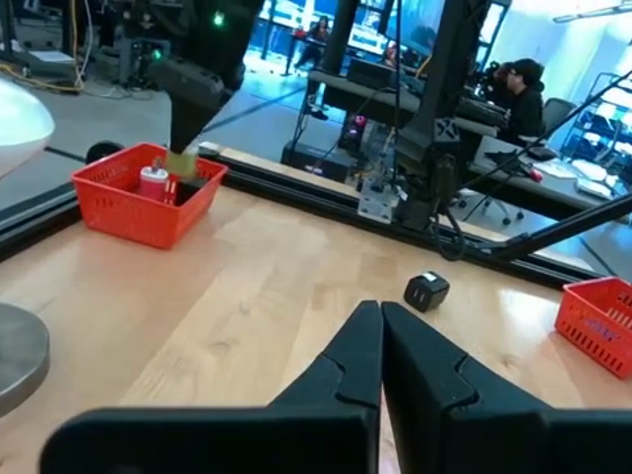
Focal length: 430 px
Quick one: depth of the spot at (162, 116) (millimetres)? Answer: 3855mm
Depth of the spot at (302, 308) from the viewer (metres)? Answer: 0.414m
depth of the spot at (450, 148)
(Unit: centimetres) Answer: 58.3cm
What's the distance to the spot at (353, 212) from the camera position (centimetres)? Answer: 62.5cm
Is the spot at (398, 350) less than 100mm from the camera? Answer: yes
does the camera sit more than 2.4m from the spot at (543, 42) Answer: yes
